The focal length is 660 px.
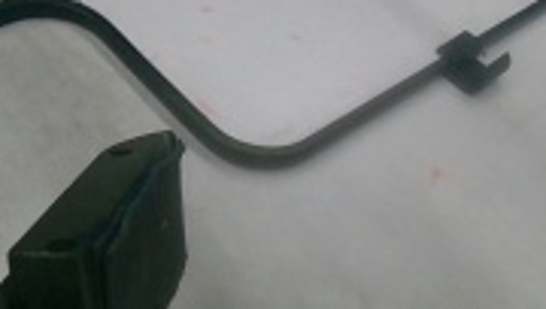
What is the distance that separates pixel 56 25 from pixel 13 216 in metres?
0.06

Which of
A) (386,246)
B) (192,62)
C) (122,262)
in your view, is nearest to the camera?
(122,262)

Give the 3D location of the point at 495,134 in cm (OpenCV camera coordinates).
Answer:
(6.6, -0.6, 19.1)

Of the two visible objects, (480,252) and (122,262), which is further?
(480,252)

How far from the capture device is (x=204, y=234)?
6.05 inches

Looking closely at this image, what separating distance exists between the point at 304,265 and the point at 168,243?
6.5 centimetres

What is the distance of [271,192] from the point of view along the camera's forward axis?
0.16m

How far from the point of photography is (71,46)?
18.2 centimetres

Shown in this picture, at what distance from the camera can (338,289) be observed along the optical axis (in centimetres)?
15.0

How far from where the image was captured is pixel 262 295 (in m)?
0.15

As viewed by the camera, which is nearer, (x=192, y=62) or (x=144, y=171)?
(x=144, y=171)

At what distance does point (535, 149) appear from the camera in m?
0.19

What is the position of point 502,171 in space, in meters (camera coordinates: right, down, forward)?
(0.065, 0.005, 0.182)

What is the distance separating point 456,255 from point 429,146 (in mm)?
35

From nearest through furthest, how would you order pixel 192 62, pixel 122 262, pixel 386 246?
pixel 122 262, pixel 386 246, pixel 192 62

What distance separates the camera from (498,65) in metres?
0.20

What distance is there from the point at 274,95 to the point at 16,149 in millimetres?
65

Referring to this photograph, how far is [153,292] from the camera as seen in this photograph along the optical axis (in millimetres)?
86

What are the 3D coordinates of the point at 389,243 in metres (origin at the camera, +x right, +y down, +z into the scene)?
(0.029, 0.022, 0.160)

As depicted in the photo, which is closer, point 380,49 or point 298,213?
point 298,213

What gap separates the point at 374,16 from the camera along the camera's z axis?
20.8 centimetres

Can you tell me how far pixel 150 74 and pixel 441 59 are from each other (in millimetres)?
87

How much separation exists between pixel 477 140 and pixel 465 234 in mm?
34
